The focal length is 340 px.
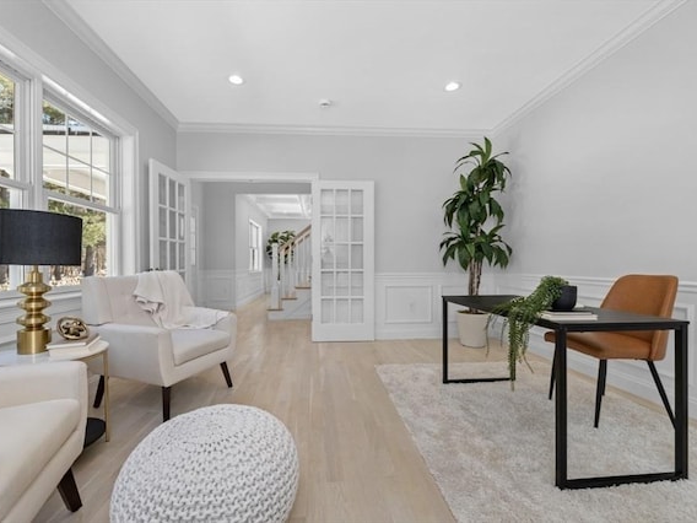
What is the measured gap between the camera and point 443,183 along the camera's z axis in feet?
14.0

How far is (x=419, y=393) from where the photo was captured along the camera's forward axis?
2.44m

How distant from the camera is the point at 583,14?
2.32 meters

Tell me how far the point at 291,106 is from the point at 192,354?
105 inches

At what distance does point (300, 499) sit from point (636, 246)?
2.72 m

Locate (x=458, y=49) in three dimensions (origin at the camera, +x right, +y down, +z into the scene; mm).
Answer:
(840, -1634, 2655)

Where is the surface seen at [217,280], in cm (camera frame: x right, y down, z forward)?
(-251, 36, 636)

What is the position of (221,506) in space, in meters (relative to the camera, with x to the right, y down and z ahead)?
(-0.38, 0.73, 1.00)

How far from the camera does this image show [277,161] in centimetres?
405

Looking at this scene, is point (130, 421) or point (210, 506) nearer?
point (210, 506)

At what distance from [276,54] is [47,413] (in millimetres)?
2679

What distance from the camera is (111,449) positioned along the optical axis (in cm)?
169

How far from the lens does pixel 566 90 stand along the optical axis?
122 inches

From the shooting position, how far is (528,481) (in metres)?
1.49

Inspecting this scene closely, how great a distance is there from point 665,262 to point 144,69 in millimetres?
4173

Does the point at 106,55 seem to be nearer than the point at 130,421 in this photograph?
No

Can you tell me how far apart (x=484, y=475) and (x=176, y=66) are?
3.53 meters

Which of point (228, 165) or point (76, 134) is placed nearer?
point (76, 134)

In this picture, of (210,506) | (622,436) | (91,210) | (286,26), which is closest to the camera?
(210,506)

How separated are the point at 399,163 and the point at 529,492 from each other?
3.51m

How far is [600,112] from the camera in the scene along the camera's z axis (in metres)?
2.77

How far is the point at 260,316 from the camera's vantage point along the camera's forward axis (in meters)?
5.84

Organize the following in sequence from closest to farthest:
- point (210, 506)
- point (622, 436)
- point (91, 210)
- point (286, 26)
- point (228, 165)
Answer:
point (210, 506)
point (622, 436)
point (286, 26)
point (91, 210)
point (228, 165)
